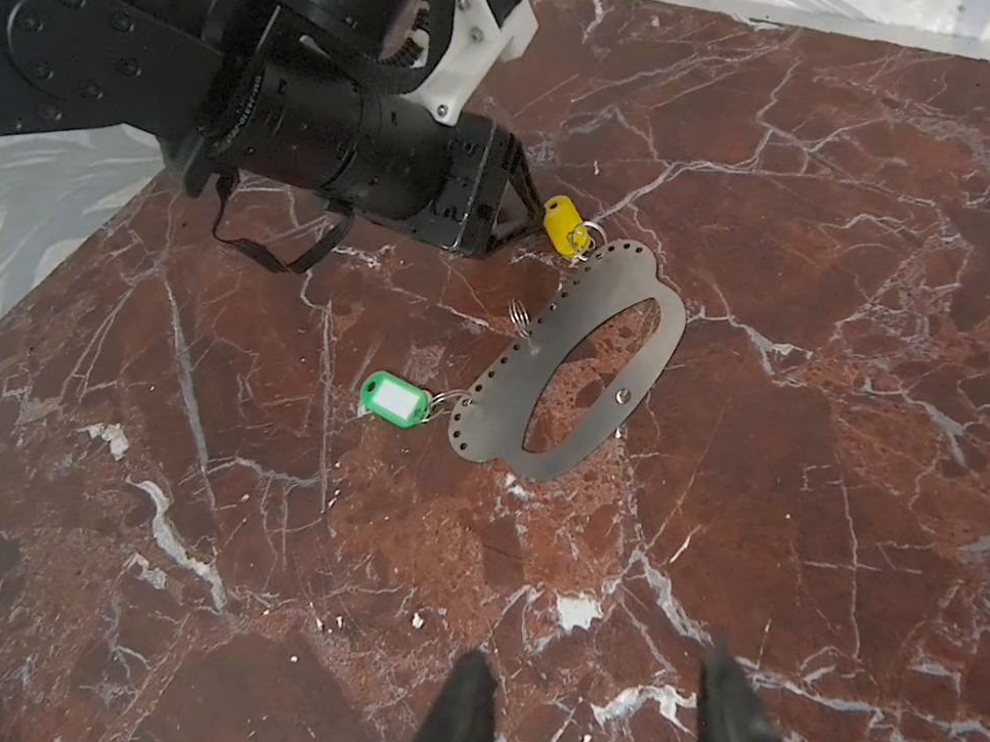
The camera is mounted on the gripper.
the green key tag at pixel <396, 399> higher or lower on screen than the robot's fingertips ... higher
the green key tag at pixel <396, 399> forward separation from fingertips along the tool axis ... 26.7 cm
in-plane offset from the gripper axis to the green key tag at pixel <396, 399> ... 10.5 cm to the left and 14.5 cm down
